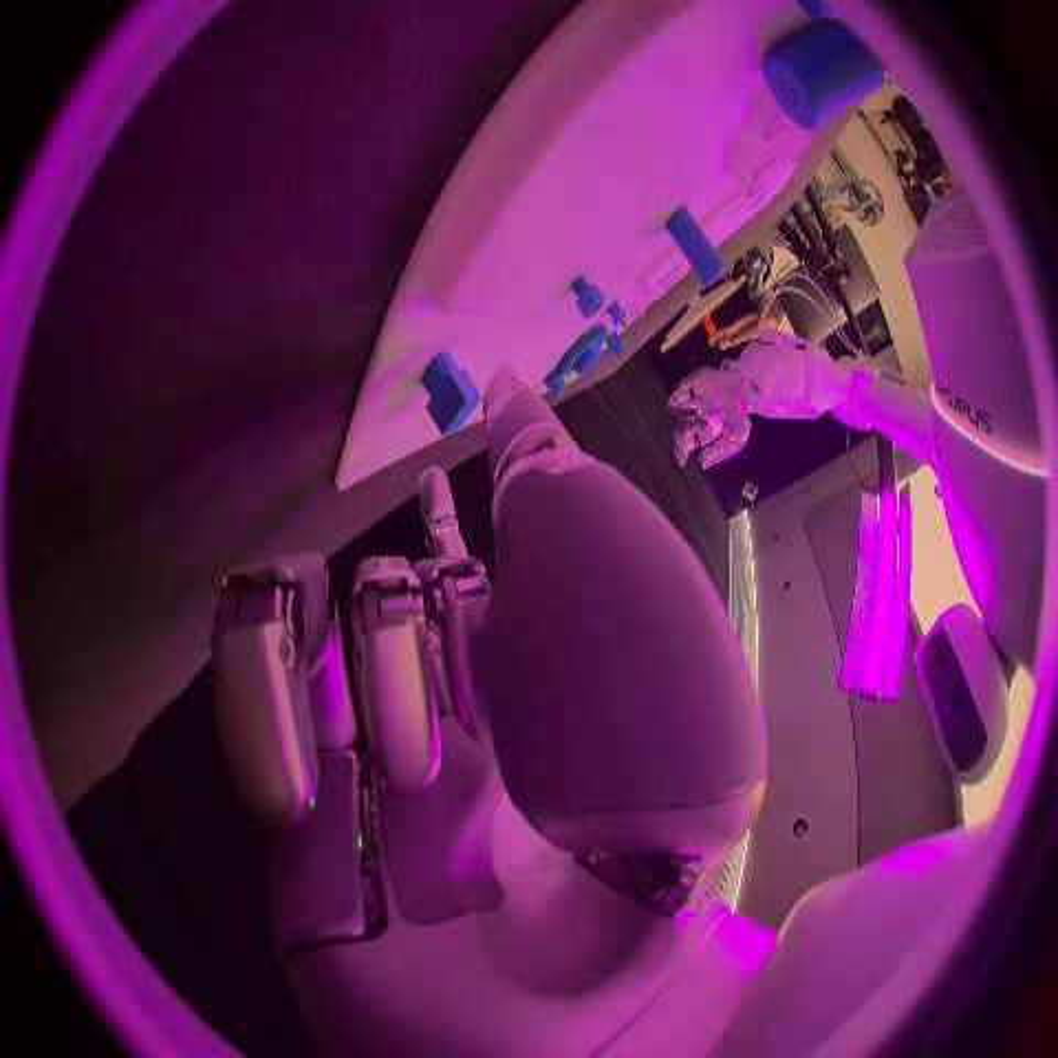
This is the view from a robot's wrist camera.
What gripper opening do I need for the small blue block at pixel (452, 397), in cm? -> Looks like 2.0 centimetres.
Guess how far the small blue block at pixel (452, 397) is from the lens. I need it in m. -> 0.119 metres from the camera.
